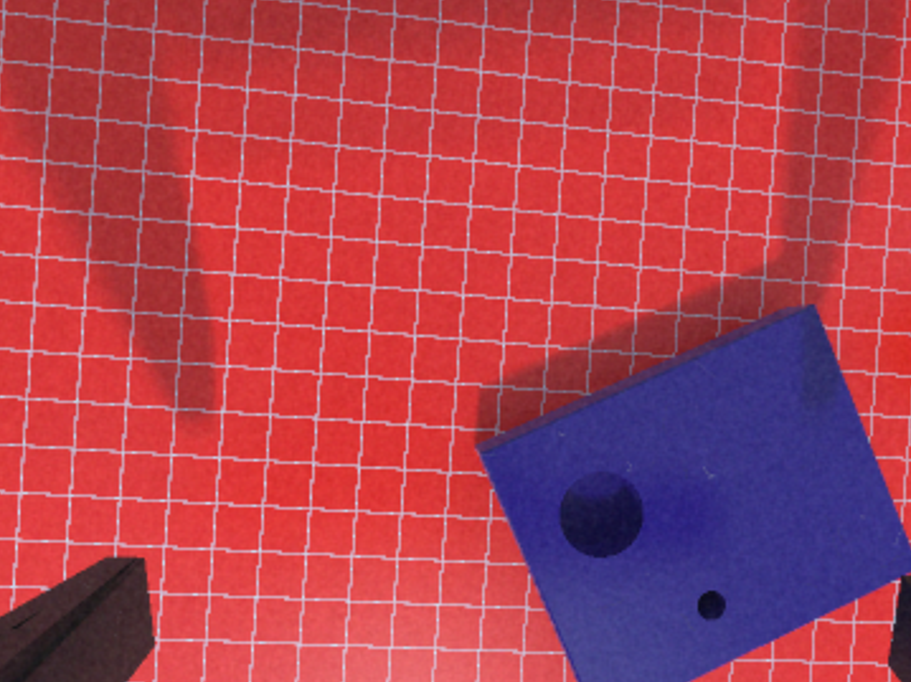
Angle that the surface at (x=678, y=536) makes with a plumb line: 90°
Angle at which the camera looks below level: 86°
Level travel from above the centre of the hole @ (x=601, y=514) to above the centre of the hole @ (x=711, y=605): 2.7 cm
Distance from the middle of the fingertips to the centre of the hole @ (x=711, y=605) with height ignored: 4.2 cm
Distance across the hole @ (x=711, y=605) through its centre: 0.6 cm
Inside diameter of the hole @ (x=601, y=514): 1.6 cm
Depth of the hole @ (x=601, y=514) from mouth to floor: 1.0 cm
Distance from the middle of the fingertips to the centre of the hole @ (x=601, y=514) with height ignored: 2.1 cm
